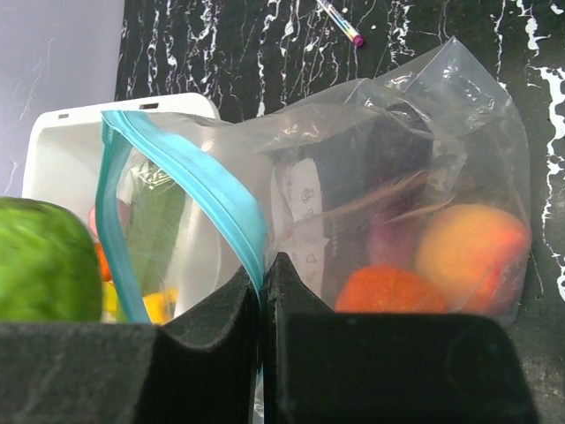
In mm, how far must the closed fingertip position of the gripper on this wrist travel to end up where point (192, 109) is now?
239

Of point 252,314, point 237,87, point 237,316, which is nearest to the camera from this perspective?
point 237,316

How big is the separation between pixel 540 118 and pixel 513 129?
0.067 ft

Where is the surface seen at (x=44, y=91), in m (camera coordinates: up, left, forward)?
(0.212, 0.418, 0.671)

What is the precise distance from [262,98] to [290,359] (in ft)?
1.61

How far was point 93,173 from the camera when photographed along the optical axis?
64.7cm

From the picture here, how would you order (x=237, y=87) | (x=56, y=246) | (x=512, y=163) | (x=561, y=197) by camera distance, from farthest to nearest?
(x=237, y=87)
(x=512, y=163)
(x=561, y=197)
(x=56, y=246)

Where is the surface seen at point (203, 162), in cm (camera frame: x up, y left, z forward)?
(1.6, 2.5, 12.2)

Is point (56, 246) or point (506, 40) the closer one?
point (56, 246)

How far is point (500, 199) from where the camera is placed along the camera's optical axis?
0.31 m

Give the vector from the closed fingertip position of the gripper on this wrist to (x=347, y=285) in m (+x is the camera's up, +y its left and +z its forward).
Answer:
(-0.033, -0.053, 0.120)

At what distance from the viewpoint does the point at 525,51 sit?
12.59 inches

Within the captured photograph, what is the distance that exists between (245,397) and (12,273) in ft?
0.27

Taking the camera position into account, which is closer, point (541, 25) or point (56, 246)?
point (56, 246)

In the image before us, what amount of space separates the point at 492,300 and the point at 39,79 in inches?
29.73

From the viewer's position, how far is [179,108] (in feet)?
1.18

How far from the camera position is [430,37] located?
0.37 m

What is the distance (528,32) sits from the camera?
320 millimetres

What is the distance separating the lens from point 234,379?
0.07 metres

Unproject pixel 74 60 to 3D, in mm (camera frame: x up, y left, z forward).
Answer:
(282, 387, 711)

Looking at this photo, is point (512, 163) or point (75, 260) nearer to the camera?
point (75, 260)

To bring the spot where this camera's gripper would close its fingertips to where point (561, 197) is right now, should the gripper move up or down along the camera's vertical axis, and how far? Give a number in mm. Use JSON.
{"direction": "up", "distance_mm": 30}

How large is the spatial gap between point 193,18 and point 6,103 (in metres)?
0.34

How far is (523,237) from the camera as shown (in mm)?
298

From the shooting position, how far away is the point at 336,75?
1.420ft

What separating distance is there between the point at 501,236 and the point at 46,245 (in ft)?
0.98

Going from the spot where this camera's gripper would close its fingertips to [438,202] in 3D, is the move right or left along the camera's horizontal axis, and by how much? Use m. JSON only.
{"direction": "right", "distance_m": 0.132}
